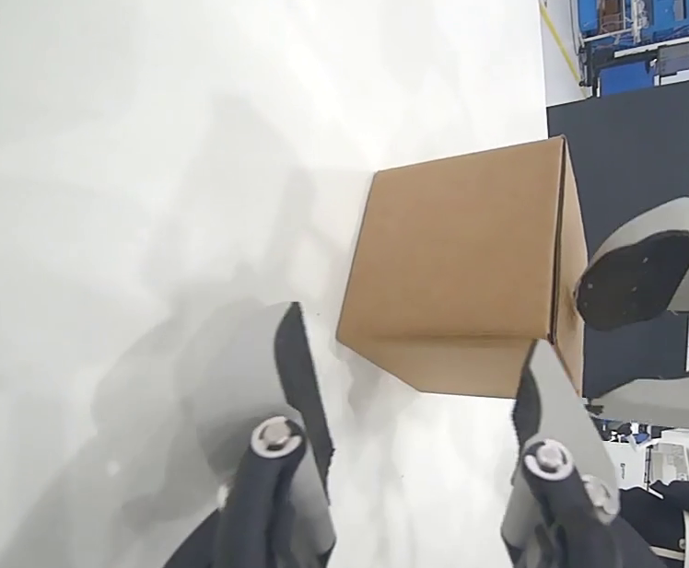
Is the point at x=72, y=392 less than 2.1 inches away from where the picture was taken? no
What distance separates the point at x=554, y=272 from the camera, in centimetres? 14.3
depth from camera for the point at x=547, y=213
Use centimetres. 15.3
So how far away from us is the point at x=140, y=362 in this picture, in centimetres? 11.6
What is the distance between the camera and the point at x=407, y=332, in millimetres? 160
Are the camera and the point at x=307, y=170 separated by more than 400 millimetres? no
